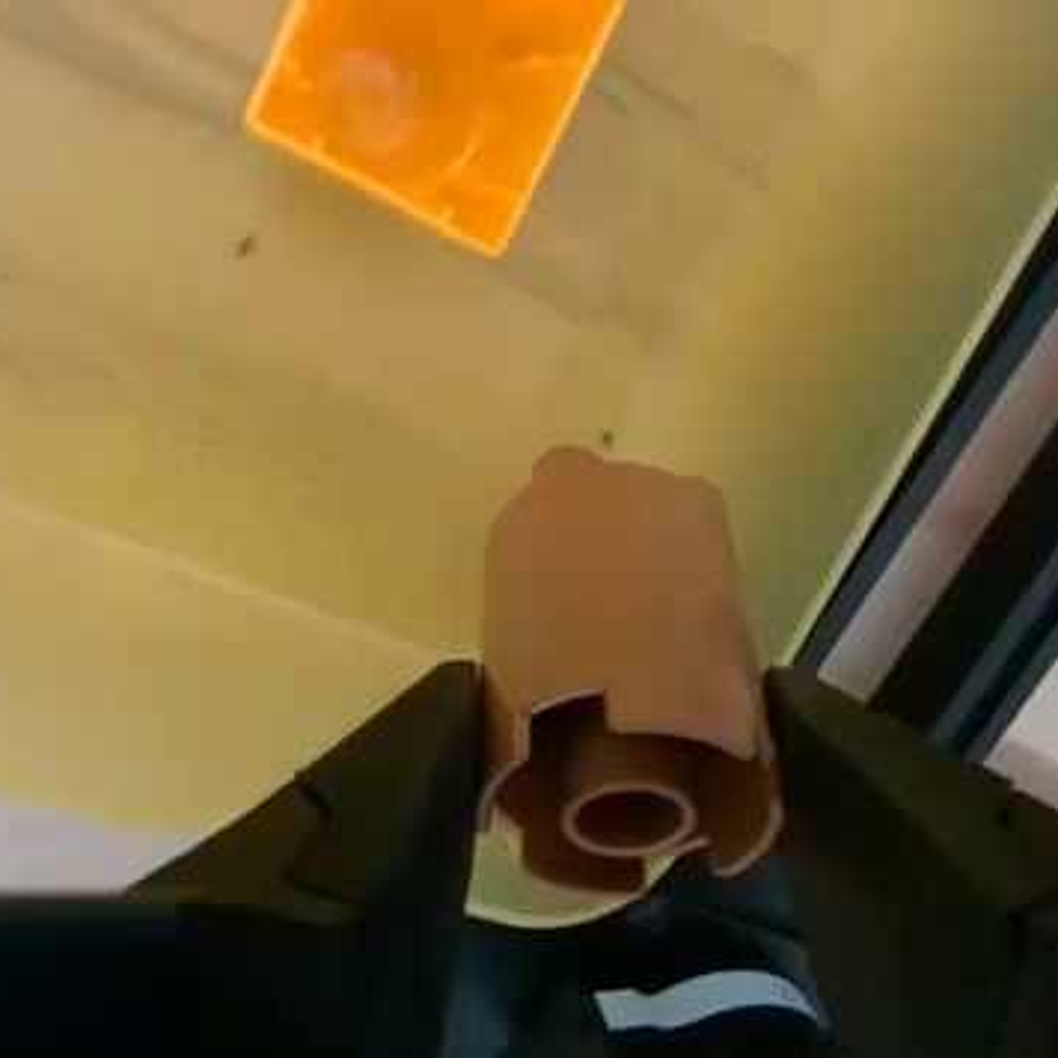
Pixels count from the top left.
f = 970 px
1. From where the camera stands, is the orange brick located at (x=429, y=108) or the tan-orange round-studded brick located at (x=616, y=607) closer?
The tan-orange round-studded brick.
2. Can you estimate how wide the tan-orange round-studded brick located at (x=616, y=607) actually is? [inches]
My estimate is 1.1 in.
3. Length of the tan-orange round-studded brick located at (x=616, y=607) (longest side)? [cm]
It's 4.8 cm long.
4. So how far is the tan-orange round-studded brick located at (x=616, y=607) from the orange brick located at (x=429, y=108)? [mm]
Somewhere around 99 mm.
